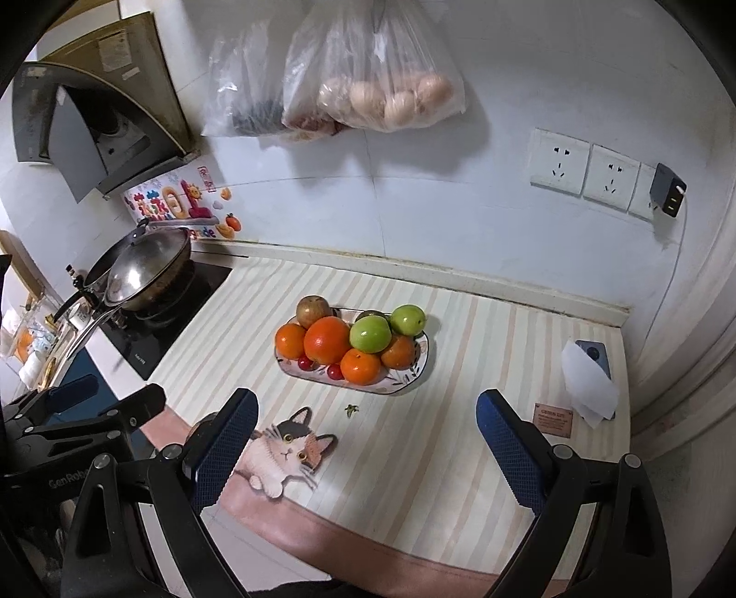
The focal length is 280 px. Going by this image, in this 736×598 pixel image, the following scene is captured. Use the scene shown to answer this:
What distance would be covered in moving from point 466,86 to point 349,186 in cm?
28.3

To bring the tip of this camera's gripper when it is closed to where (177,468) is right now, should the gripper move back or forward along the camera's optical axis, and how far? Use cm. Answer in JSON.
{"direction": "back", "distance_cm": 6.6}

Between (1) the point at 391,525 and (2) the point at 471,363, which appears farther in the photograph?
(2) the point at 471,363

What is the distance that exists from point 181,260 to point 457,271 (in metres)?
0.65

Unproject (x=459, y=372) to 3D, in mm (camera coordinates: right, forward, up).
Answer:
(155, 446, -100)

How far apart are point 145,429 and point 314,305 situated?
1.574 ft

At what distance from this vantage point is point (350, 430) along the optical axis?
0.41m

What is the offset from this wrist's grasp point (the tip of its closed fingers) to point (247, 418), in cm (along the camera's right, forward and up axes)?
(-4.9, -2.6, -0.7)

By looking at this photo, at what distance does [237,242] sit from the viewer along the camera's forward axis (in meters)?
0.76

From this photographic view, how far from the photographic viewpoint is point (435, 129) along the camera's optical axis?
1.138ft

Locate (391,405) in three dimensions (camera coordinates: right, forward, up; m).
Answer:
(0.039, 0.429, -0.147)

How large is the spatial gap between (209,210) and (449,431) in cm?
81.6

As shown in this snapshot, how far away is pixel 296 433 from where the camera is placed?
418 millimetres

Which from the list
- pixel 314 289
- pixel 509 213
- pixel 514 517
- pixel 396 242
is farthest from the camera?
pixel 314 289

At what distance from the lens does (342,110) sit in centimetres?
29.6

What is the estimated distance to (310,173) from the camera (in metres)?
0.50

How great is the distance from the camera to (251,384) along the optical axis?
0.49 meters

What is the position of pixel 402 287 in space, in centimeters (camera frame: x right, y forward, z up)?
(7.6, 59.3, 5.3)

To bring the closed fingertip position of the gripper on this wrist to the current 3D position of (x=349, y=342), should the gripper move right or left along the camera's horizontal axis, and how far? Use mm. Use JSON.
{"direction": "left", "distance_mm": 28}

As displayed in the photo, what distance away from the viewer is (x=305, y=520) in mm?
321

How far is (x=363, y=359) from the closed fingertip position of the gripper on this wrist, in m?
0.30

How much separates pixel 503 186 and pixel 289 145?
390mm

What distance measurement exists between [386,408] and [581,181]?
0.47 meters

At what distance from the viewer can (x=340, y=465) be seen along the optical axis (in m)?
0.38

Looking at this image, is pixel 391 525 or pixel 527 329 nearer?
pixel 391 525

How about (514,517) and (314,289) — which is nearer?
(514,517)

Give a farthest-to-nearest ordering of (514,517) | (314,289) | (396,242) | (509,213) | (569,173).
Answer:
(314,289)
(396,242)
(509,213)
(569,173)
(514,517)
